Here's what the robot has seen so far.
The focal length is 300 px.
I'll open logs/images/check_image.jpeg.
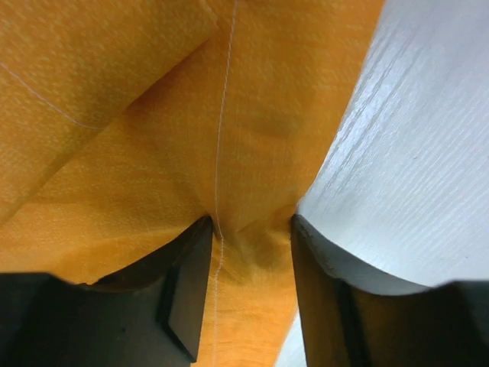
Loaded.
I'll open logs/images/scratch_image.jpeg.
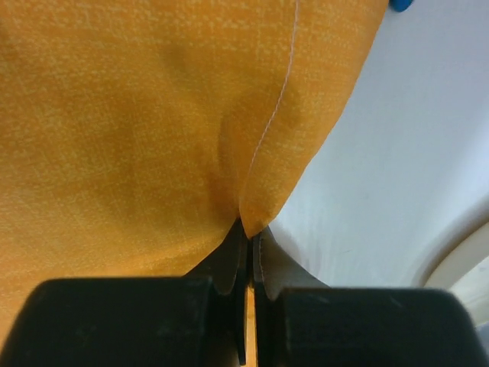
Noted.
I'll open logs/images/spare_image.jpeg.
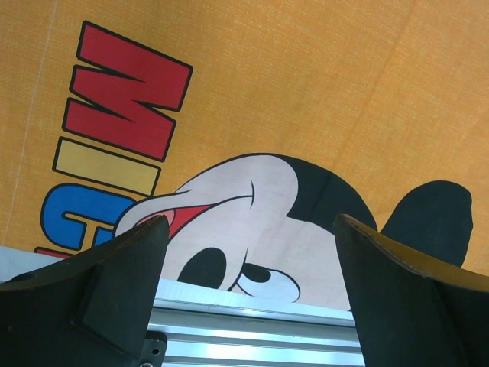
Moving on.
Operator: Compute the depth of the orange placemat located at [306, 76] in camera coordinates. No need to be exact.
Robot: ~0.23 m
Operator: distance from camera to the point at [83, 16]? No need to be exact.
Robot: ~0.19 m
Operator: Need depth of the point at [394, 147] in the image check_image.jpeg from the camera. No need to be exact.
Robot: ~0.12 m
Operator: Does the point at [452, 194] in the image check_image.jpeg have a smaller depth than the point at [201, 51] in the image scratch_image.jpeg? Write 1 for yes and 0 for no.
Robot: 0
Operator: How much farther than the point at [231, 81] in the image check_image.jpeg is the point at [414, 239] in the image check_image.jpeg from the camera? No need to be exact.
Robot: ~0.04 m
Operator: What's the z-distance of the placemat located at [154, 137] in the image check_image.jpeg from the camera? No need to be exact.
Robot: ~0.12 m
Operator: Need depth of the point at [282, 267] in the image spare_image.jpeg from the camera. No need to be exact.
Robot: ~0.29 m
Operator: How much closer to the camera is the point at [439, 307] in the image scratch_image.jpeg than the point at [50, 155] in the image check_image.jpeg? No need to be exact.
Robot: 0.08 m
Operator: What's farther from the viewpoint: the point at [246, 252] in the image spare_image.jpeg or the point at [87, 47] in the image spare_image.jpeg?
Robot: the point at [246, 252] in the image spare_image.jpeg
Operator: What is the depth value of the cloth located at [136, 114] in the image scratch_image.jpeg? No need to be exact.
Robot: ~0.10 m
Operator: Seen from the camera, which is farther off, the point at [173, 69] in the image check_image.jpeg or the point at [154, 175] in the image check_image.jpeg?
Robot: the point at [154, 175] in the image check_image.jpeg
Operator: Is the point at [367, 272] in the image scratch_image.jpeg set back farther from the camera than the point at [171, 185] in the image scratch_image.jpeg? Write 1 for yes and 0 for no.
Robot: 1
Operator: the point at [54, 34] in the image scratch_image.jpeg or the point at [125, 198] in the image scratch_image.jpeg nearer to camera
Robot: the point at [54, 34] in the image scratch_image.jpeg
